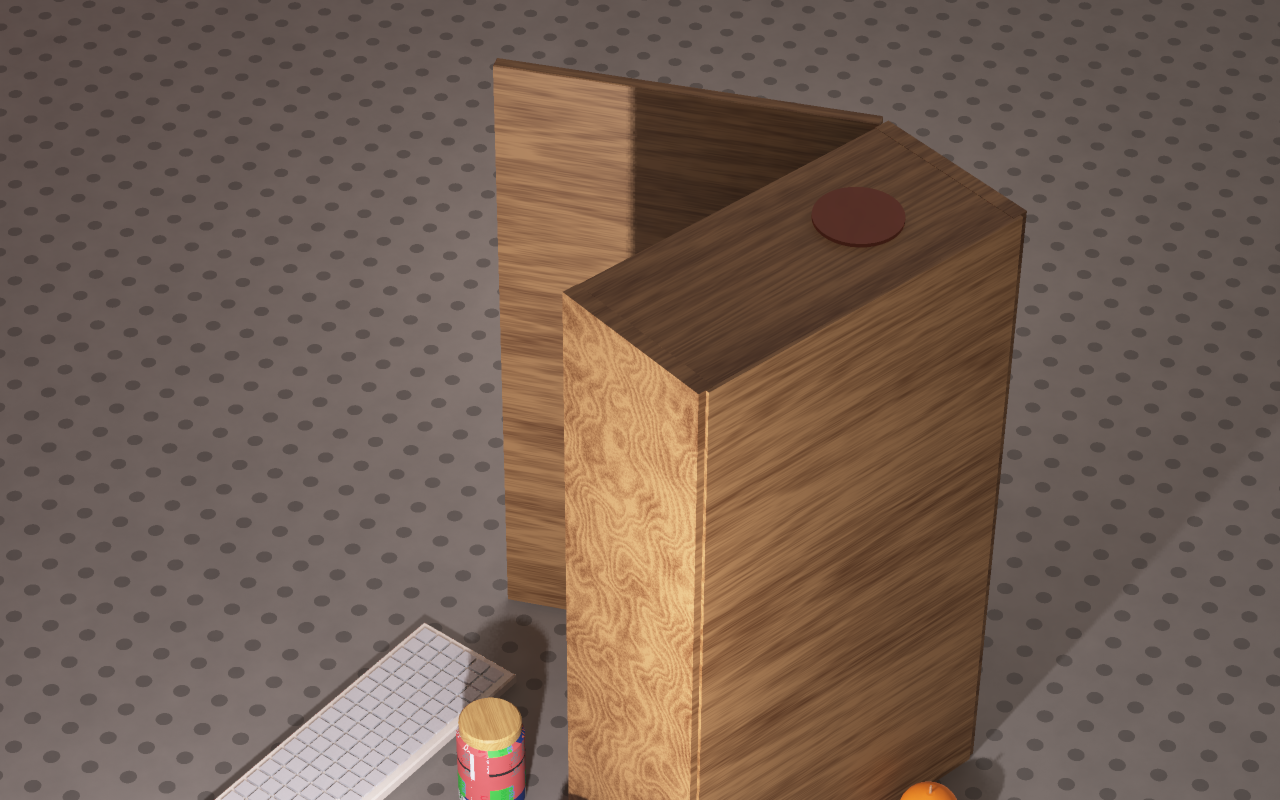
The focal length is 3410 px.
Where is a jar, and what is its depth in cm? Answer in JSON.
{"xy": [491, 751], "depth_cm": 344.7}
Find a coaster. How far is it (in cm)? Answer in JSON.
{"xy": [858, 217], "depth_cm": 310.1}
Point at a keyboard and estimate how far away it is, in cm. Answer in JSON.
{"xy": [378, 725], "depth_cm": 359.0}
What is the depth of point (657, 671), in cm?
318.9
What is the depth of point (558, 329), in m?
3.48
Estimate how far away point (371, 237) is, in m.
4.24
